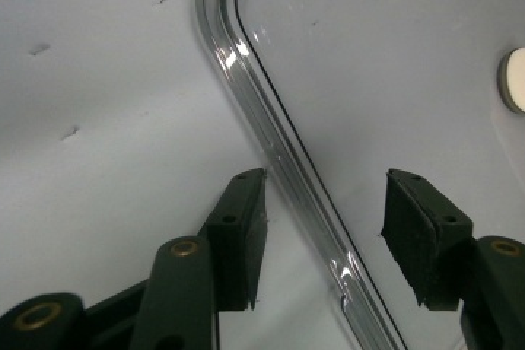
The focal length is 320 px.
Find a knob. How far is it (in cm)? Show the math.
Position in the image: (524, 80)
Edge pixels: (522, 47), (522, 113)
Size in pixels = 113 - 47 = 66 px
Real size ≈ 3.6 cm
Depth = focal length × real size / size in pixels = 320 × 3.6 / 66 = 17.5 cm
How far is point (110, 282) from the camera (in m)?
0.09
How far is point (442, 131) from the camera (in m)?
0.15
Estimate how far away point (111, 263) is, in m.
0.09
